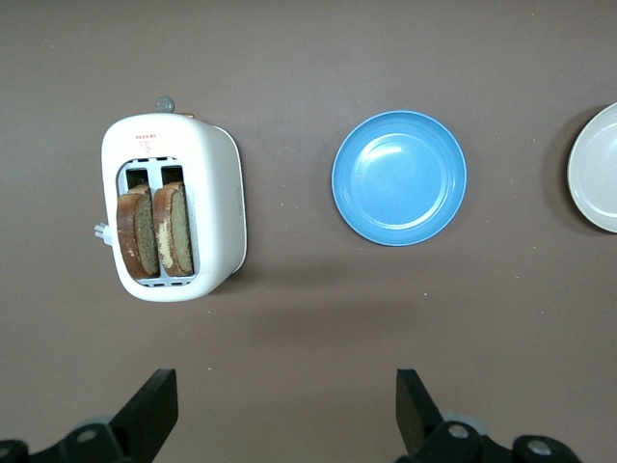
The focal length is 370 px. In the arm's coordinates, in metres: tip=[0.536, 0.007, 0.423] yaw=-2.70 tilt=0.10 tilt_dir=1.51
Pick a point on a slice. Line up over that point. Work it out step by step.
Slice: pixel (172, 231)
Spot straight below the gripper: (318, 227)
Error right in the image ≈ -0.146 m
Error up in the image ≈ 0.029 m
Image right, in the arm's axes = (cos(yaw), sin(yaw)) = (cos(-2.70), sin(-2.70)) = (-0.904, -0.427)
Image up, in the arm's axes = (-sin(yaw), cos(yaw)) = (0.427, -0.904)
Move = error right × image right + error up × image up = -0.146 × (-0.904, -0.427) + 0.029 × (0.427, -0.904) = (0.144, 0.036) m
New position = tip + move = (0.536, 0.007) + (0.144, 0.036) = (0.680, 0.043) m
Length of the move = √(0.144² + 0.036²) = 0.148 m
Lined up before moving (within 0.02 m)? 0.148 ≥ 0.02, so no
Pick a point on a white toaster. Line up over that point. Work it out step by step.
White toaster: pixel (159, 149)
Spot straight below the gripper: (318, 227)
Error right in the image ≈ -0.169 m
Error up in the image ≈ 0.115 m
Image right, in the arm's axes = (cos(yaw), sin(yaw)) = (cos(-2.70), sin(-2.70)) = (-0.904, -0.427)
Image up, in the arm's axes = (-sin(yaw), cos(yaw)) = (0.427, -0.904)
Move = error right × image right + error up × image up = -0.169 × (-0.904, -0.427) + 0.115 × (0.427, -0.904) = (0.202, -0.032) m
New position = tip + move = (0.536, 0.007) + (0.202, -0.032) = (0.738, -0.025) m
Length of the move = √(0.202² + (-0.032)²) = 0.205 m
Lined up before moving (within 0.02 m)? 0.205 ≥ 0.02, so no
